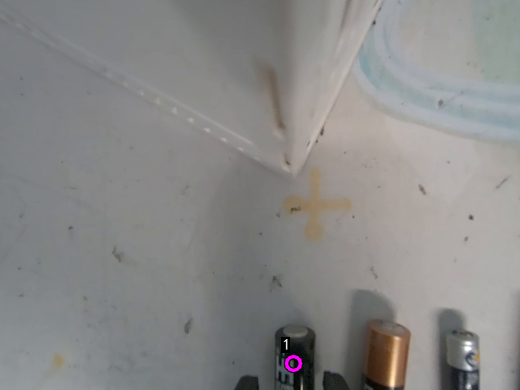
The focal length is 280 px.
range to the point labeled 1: 4 in
